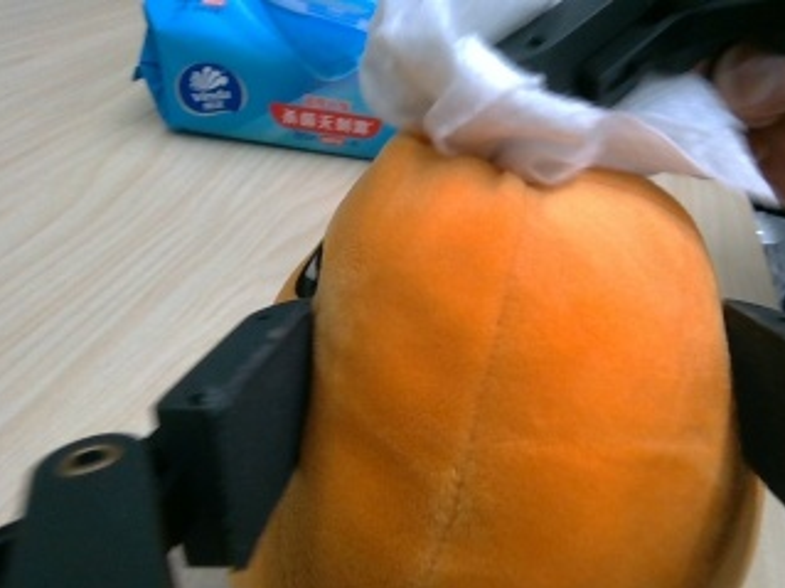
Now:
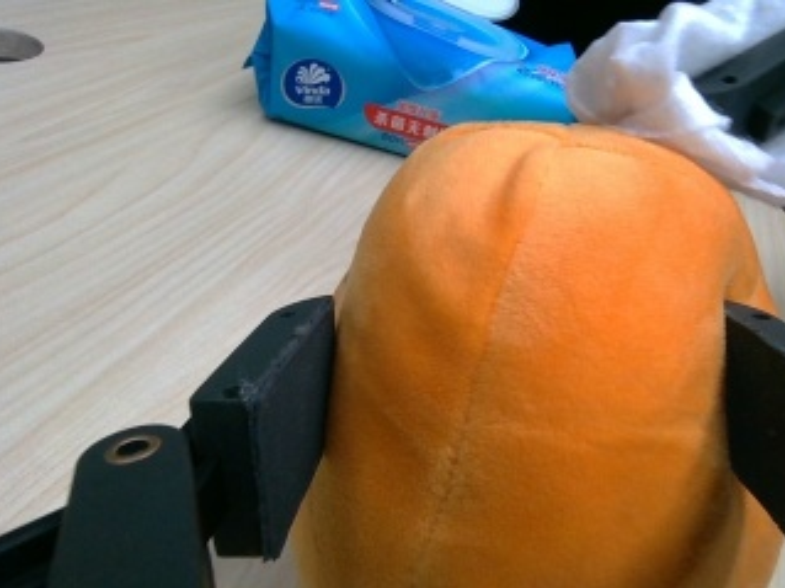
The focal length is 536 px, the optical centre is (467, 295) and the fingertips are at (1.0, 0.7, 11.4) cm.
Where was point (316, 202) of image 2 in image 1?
[228, 216]
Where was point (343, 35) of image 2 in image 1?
[232, 33]
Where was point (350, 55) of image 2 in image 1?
[244, 54]
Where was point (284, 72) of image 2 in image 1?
[177, 80]
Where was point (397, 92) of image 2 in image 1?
[301, 87]
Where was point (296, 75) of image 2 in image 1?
[190, 81]
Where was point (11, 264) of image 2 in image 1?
out of view
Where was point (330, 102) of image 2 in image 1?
[233, 105]
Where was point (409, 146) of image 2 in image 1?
[326, 142]
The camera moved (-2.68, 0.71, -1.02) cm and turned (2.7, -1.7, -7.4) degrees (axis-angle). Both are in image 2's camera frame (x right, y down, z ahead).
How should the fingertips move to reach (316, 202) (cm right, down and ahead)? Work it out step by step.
Match in image 1: (228, 216)
Lens distortion: small
With the camera's turn undone = (228, 216) rotated by (-2.7, 1.7, 7.4) degrees = (259, 214)
Shift in x = 259 − 316 = -57 px
Pixels from centre = 259 − 467 = -208 px
Depth = (focal length × move right − pixels from centre × move ahead) ÷ shift = (536 × (-2.68) − (-208) × (-1.02)) ÷ (-57) = (-1436.48 − 212.16) ÷ (-57) = -1648.64 ÷ (-57) = 28.9 cm
Right of the camera = (x − centre x) × depth ÷ focal length = (316 − 467) × 28.9 ÷ 536 = -8.1 cm
Down from the camera = (y − centre y) × depth ÷ focal length = (202 − 295) × 28.9 ÷ 536 = -5.0 cm
Offset = (right, down, depth) − fingertips = (-8.1, -5.0, 28.9) − (1.0, 0.7, 11.4) = (-9.1, -5.7, 17.5) cm
Would the fingertips close on that exact spot? no
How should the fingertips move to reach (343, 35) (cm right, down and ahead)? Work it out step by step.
Match in image 1: (232, 33)
Lens distortion: small
With the camera's turn undone = (232, 33) rotated by (-2.7, 1.7, 7.4) degrees = (288, 40)
Shift in x = 288 − 343 = -55 px
Pixels from centre = 288 − 467 = -179 px
Depth = (focal length × move right − pixels from centre × move ahead) ÷ shift = (536 × (-2.68) − (-179) × (-1.02)) ÷ (-55) = (-1436.48 − 182.58) ÷ (-55) = -1619.06 ÷ (-55) = 29.4 cm
Right of the camera = (x − centre x) × depth ÷ focal length = (343 − 467) × 29.4 ÷ 536 = -6.8 cm
Down from the camera = (y − centre y) × depth ÷ focal length = (35 − 295) × 29.4 ÷ 536 = -14.3 cm
Offset = (right, down, depth) − fingertips = (-6.8, -14.3, 29.4) − (1.0, 0.7, 11.4) = (-7.8, -15.0, 18.0) cm
Would the fingertips close on that exact spot? no
